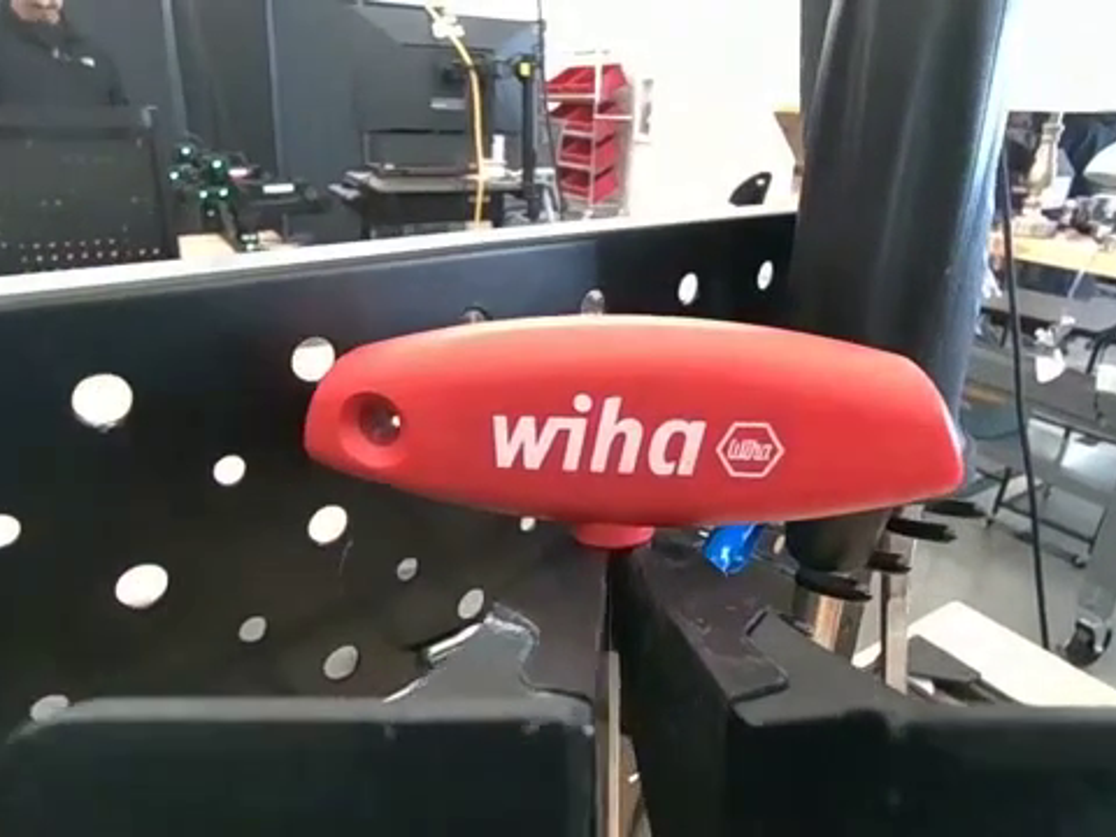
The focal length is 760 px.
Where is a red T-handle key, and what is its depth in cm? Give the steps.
Pixel: (619, 426)
Edge pixels: (305, 432), (954, 432)
Size in the image = 954 - 305 = 649 px
Physical size: about 7.9 cm
Depth = focal length * physical size / size in the image = 760 * 7.9 / 649 = 9.3 cm
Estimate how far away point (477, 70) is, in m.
2.554
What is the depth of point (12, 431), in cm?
7.6
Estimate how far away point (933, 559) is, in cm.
232.9
